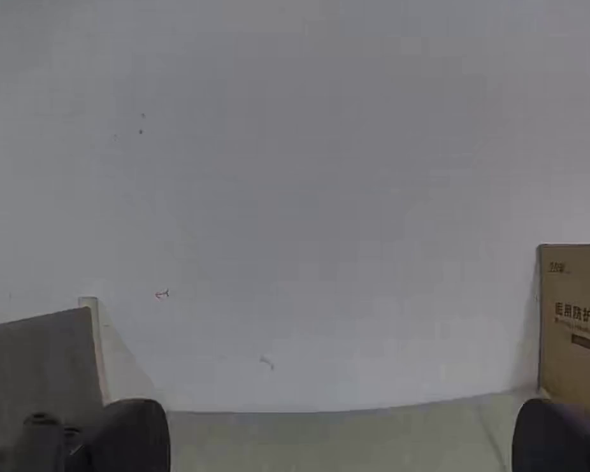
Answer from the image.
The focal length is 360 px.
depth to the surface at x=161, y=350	110.9 cm
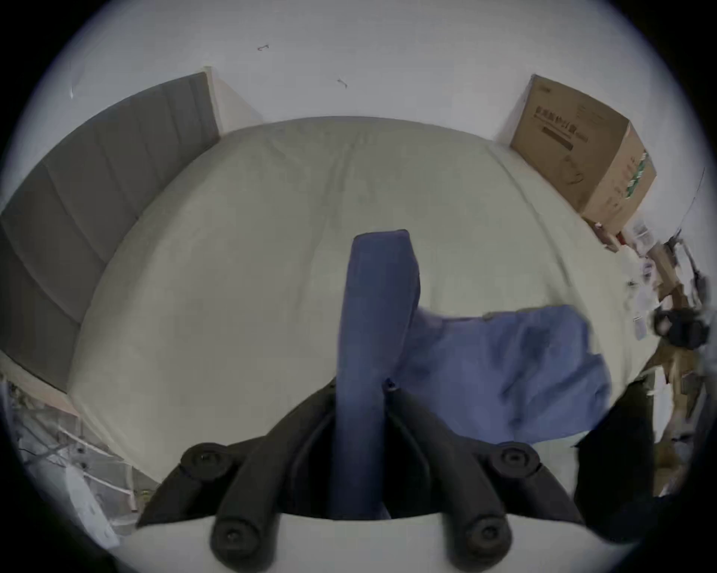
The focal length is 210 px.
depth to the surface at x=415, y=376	19.6 cm
